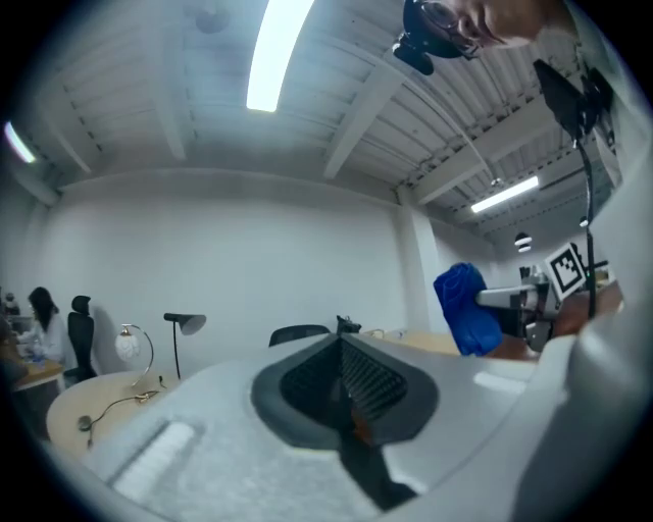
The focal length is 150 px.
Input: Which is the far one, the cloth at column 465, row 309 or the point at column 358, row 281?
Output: the point at column 358, row 281
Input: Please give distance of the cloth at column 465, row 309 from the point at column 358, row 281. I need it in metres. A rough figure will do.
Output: 1.4 m
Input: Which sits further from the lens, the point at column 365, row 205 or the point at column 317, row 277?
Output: the point at column 365, row 205
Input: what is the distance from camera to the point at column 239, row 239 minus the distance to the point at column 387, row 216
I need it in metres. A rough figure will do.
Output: -0.8 m
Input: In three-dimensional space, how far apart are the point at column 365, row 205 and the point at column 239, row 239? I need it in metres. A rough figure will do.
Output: 1.5 m
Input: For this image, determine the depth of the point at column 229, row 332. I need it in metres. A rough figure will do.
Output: 1.0 m
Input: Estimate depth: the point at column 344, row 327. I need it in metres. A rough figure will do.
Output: 1.2 m
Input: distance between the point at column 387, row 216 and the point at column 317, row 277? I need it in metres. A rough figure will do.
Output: 1.3 m
